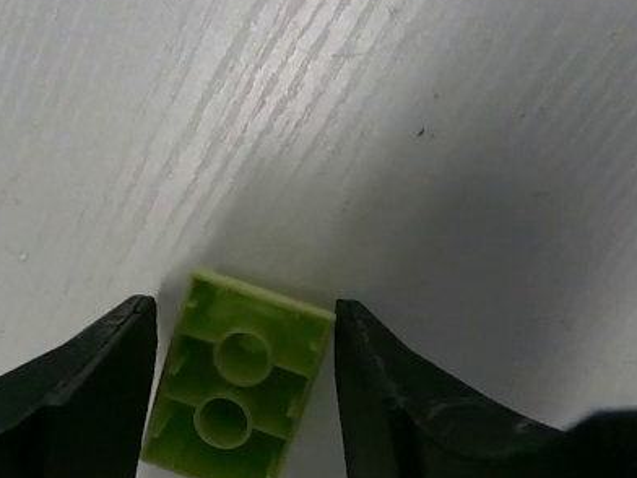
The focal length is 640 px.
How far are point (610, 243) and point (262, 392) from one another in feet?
0.272

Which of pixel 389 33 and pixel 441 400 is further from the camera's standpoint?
pixel 389 33

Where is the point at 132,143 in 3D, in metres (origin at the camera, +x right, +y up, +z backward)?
(-0.044, 0.023, -0.149)

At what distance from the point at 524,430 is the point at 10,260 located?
13.2 cm

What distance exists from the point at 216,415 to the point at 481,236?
0.234 ft

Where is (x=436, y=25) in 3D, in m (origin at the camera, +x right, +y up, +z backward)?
(0.025, 0.045, -0.138)

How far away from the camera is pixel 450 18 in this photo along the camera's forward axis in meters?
0.138

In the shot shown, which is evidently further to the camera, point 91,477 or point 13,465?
point 91,477

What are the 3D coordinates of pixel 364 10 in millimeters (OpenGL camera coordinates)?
(10, 49, -139)

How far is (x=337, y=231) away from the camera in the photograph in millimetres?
149

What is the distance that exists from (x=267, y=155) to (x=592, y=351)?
87 mm

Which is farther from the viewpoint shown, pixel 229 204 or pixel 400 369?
pixel 229 204

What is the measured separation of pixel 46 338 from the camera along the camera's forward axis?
161 mm

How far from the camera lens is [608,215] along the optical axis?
5.65 inches

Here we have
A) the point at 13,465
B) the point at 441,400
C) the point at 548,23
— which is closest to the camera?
the point at 13,465

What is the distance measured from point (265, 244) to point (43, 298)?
0.199 ft

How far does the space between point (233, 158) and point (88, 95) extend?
3.8cm

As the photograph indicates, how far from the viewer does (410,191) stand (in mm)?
146

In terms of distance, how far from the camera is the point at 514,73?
139 mm

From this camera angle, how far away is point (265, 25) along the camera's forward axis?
14.1 cm

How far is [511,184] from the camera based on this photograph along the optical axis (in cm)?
14.4

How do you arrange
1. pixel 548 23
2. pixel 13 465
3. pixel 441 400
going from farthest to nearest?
pixel 548 23, pixel 441 400, pixel 13 465

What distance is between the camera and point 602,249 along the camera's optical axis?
14.5 centimetres
